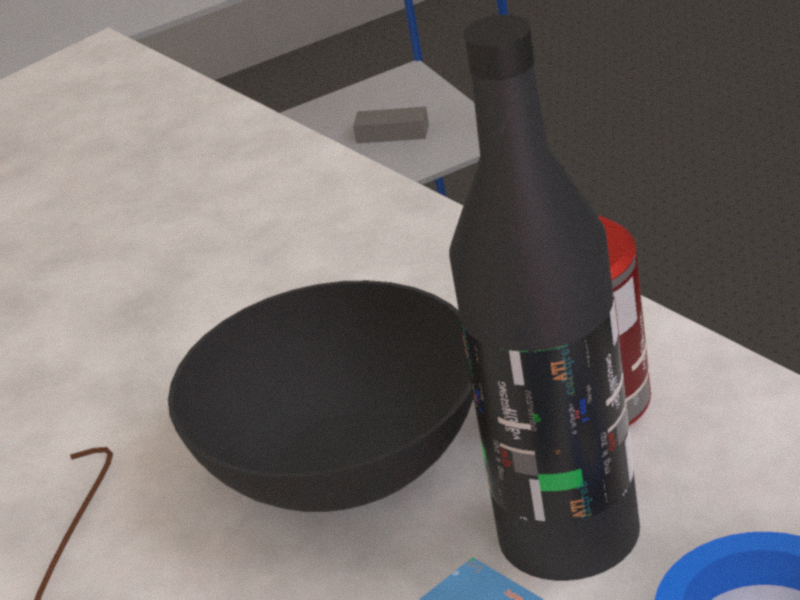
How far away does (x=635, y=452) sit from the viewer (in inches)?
42.09

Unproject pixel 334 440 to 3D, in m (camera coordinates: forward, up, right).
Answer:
(1.113, -0.081, -0.038)

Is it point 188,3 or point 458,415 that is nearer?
point 458,415

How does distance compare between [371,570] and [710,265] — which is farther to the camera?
[710,265]

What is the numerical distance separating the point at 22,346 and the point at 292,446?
0.235 metres

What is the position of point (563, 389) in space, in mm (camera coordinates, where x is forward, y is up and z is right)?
(924, -43, 79)

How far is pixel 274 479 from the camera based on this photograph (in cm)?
100.3

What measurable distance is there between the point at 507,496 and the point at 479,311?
11.8cm

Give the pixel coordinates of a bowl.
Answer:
(325,394)

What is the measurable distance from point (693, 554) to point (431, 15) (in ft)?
8.765

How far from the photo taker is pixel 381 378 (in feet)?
3.731

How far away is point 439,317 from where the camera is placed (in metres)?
1.110

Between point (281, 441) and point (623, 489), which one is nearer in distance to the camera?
point (623, 489)

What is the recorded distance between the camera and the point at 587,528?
976 millimetres

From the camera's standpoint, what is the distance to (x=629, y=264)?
40.66 inches

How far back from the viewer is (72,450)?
1152 millimetres

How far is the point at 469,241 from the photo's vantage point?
900mm

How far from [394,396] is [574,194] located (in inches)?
10.61
